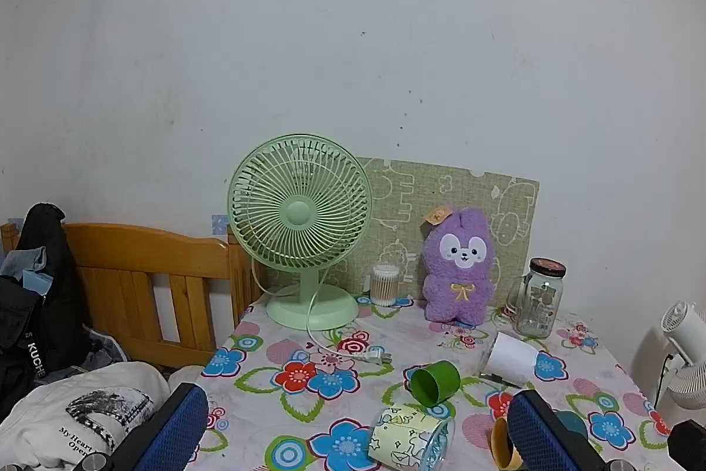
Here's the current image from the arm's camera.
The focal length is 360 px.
The image puts the green cup located at (434, 383) at a depth of 464 mm.
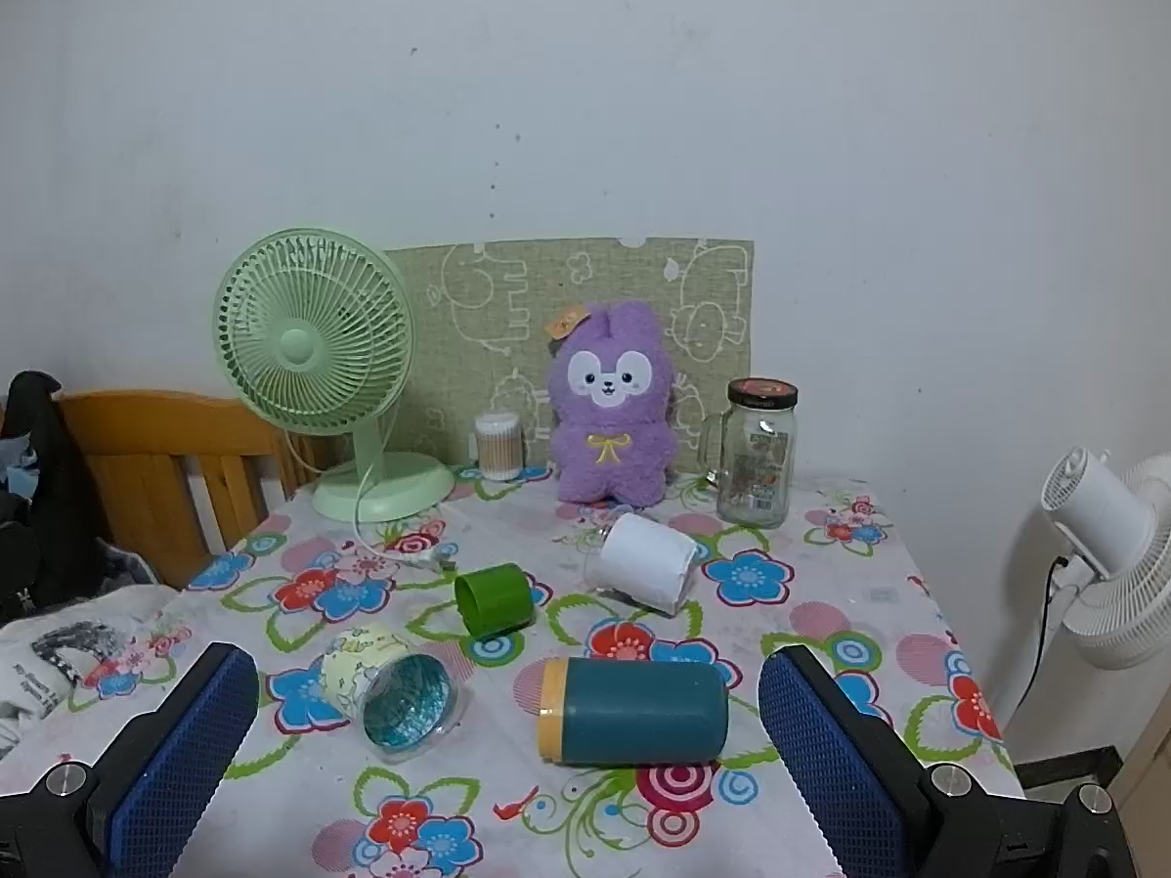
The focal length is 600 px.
The image puts the white cup located at (645, 561) at a depth of 457 mm.
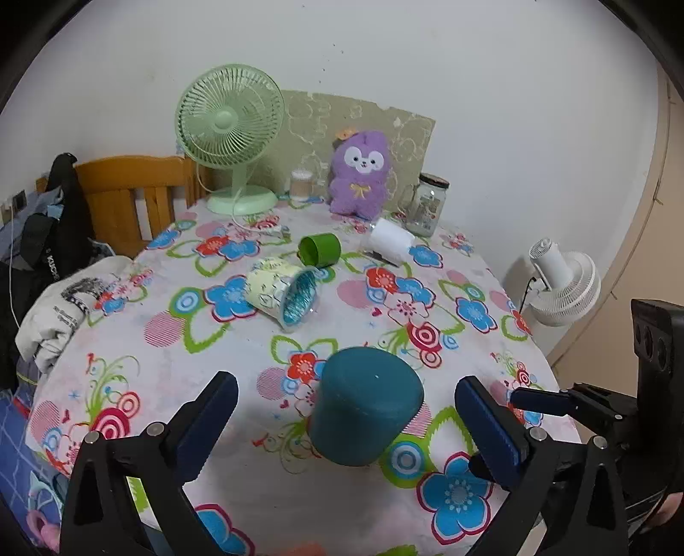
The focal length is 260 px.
The image puts the patterned cup located at (282, 295) at a depth of 267 mm.
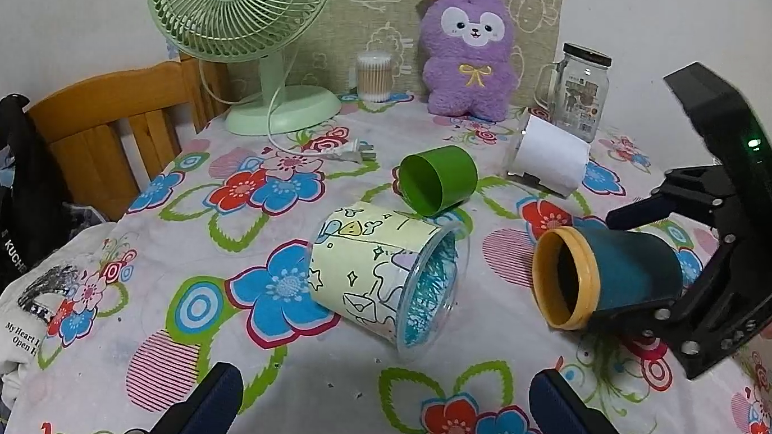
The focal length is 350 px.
The image puts the small green cup located at (437, 179) at a depth of 281 mm.
